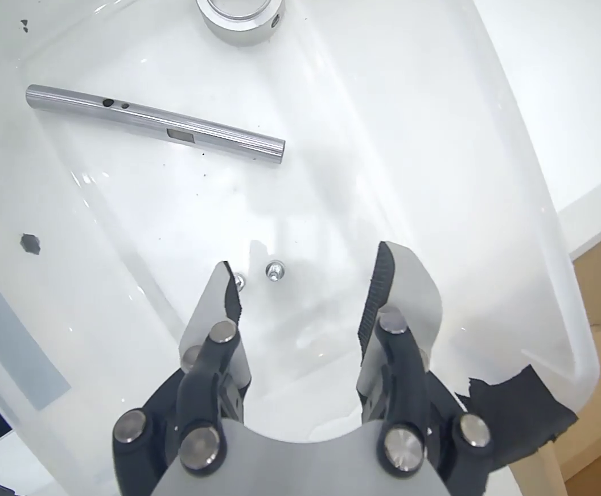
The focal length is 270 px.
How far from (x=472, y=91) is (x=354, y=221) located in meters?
0.12

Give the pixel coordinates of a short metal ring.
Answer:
(238,2)

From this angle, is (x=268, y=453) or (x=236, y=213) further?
(x=236, y=213)

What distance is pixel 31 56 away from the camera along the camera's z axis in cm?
16.0

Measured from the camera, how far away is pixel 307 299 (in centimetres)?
18.7

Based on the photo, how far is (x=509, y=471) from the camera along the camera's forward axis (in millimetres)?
222

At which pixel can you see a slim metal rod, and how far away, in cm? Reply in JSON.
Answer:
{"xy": [156, 124], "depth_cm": 16.5}

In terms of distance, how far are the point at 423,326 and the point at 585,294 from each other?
0.16 m

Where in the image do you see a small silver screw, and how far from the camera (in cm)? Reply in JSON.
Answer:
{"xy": [273, 272], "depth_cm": 18.2}

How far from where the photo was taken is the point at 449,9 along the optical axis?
17.1cm

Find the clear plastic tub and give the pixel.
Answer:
(525,177)

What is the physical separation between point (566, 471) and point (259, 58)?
0.42 m

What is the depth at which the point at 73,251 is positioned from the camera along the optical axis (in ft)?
0.58

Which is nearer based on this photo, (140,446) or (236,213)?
(140,446)

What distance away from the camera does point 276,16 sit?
0.522ft

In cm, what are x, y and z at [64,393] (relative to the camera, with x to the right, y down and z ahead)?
(-16.1, 9.9, 18.5)

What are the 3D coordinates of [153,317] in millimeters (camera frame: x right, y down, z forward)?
(-97, 47, 183)

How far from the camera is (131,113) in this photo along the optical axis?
0.16m

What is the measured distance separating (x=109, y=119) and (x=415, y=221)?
20.1 centimetres

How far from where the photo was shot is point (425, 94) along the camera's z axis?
175 mm
